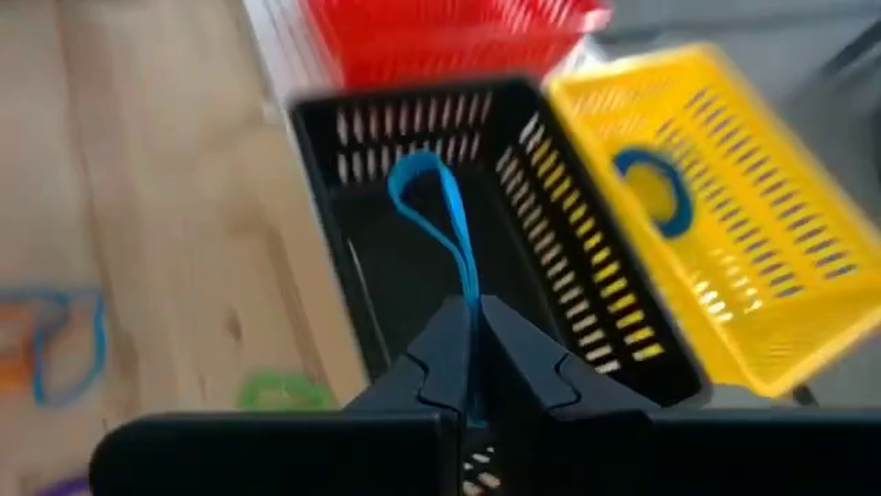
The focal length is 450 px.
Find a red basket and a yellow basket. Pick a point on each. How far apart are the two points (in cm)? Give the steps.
Red basket: at (393, 42), depth ≈ 25.1 cm
Yellow basket: at (766, 274), depth ≈ 23.7 cm
Offset in the image plane ≈ 23.9 cm
Depth offset = 25.1 - 23.7 = 1.4 cm
Distance = √(offset in the image plane² + depth offset²) = √(23.9² + 1.4²) = 23.9 cm
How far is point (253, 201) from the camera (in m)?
0.349
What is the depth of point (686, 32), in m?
2.019
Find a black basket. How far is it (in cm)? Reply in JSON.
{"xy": [558, 267], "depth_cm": 20.3}
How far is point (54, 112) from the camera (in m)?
0.342
